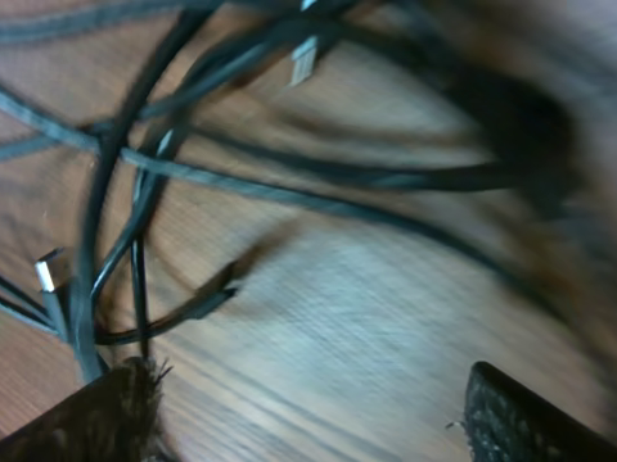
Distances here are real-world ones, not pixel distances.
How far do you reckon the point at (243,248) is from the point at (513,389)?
I'd say 9.3 cm.
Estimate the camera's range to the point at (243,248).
I'd say 14.3 cm.
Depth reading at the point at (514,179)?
It's about 10.4 cm away.
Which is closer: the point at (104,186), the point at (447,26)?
The point at (447,26), it seems.
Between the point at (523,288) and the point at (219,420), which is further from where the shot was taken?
Probably the point at (219,420).
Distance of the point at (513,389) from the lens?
The camera is 7.7 cm from the point at (513,389).
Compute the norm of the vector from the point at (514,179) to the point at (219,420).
Estimated: 14.9 cm.
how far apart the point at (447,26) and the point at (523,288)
Roughly 7.0 cm.
